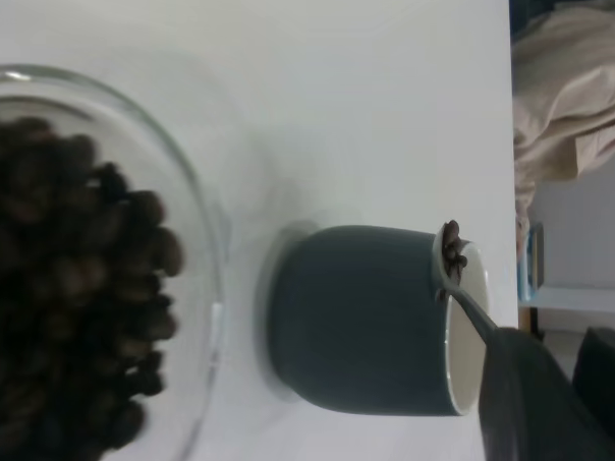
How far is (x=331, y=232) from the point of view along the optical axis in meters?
0.301

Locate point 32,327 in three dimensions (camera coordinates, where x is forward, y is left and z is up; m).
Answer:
(0.111, 0.048, -0.017)

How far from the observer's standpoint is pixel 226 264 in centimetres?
27.7

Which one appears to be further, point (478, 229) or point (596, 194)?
point (596, 194)

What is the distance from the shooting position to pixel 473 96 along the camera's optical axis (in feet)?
2.085

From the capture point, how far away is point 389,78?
0.437m

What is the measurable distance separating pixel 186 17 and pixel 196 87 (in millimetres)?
27

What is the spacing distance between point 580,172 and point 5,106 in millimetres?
1095

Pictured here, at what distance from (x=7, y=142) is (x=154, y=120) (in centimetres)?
13.3

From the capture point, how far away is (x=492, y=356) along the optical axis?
0.122m

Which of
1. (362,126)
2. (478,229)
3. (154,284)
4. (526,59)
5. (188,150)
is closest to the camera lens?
(154,284)

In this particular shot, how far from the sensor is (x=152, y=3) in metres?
0.237

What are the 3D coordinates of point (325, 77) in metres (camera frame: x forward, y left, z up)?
(0.356, -0.010, 0.087)

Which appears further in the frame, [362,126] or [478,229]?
[478,229]

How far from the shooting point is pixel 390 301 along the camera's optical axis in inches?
10.29

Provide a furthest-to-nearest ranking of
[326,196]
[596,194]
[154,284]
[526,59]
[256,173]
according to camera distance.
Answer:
1. [596,194]
2. [526,59]
3. [326,196]
4. [256,173]
5. [154,284]

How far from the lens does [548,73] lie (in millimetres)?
931

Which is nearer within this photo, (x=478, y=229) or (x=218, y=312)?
(x=218, y=312)

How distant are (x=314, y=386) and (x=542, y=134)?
85.2 centimetres

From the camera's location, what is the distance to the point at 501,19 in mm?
734

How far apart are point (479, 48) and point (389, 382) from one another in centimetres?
48.6

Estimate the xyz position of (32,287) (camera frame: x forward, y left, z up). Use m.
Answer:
(0.111, 0.048, -0.010)
